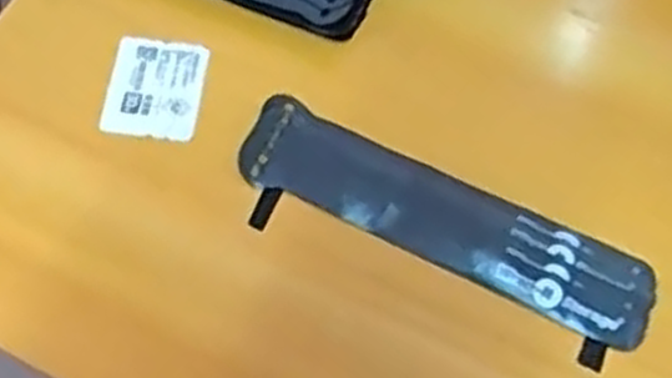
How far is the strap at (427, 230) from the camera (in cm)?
45.9
